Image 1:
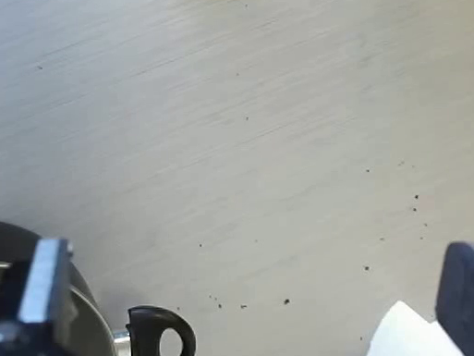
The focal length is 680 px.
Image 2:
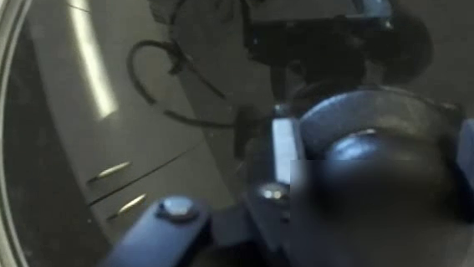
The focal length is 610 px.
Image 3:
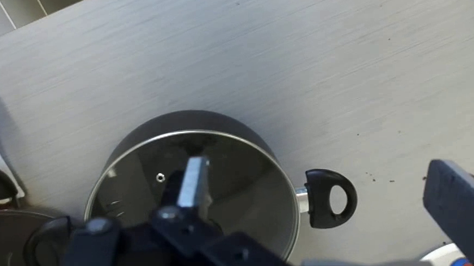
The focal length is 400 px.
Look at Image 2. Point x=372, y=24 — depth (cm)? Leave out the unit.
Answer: 19.0
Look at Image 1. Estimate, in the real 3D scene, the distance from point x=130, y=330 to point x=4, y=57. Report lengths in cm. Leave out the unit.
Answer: 25.9
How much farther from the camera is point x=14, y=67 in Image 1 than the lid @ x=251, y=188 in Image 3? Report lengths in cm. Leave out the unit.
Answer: 7.6
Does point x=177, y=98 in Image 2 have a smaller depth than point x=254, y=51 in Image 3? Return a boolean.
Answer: True
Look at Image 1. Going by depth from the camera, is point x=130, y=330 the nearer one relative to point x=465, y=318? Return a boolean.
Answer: False
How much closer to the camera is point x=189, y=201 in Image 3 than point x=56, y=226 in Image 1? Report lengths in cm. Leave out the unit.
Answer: 50.7
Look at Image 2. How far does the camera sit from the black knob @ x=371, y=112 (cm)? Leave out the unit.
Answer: 16.3
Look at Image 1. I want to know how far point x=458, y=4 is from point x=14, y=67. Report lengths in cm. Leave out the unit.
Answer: 45.2
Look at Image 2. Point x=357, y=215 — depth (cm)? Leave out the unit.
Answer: 15.4
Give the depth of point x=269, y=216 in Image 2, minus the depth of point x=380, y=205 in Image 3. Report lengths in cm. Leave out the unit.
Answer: -52.5
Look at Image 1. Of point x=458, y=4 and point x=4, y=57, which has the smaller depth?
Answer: point x=4, y=57
